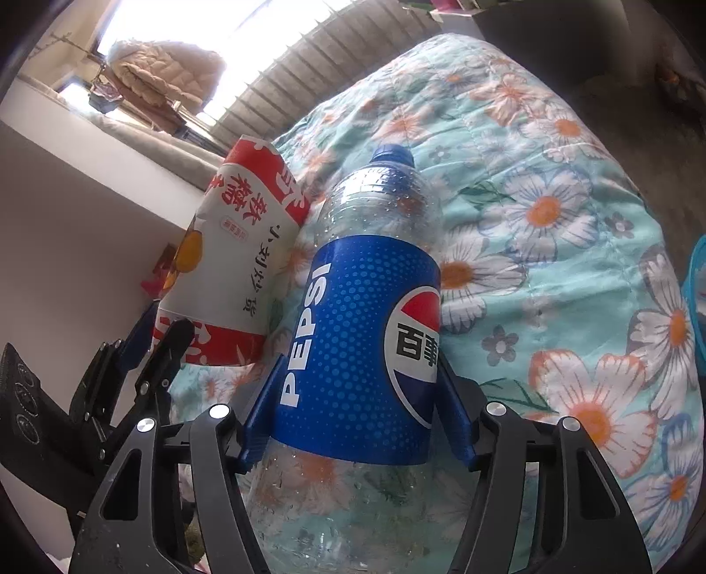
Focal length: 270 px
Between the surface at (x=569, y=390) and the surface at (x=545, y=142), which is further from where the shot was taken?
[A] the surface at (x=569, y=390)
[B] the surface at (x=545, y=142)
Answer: [B]
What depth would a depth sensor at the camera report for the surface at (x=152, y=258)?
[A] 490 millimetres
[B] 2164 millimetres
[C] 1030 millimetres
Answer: [C]
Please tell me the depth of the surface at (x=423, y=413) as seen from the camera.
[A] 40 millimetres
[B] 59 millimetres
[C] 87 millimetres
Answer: [C]
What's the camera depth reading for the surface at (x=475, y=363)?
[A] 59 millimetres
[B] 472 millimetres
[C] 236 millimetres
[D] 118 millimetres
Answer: [D]
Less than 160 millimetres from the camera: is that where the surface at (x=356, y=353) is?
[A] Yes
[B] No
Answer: [A]
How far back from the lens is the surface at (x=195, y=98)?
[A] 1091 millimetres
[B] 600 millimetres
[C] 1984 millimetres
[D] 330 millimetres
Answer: [A]
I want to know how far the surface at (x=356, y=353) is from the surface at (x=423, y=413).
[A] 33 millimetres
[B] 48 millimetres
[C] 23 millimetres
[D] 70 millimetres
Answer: [A]
